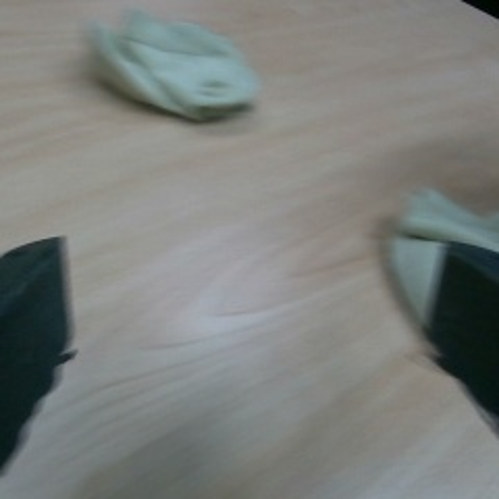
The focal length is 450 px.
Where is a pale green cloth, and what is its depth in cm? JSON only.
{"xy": [173, 65], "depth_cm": 25.7}
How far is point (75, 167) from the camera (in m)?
0.20
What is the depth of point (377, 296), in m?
0.18
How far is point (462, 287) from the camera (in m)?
0.08
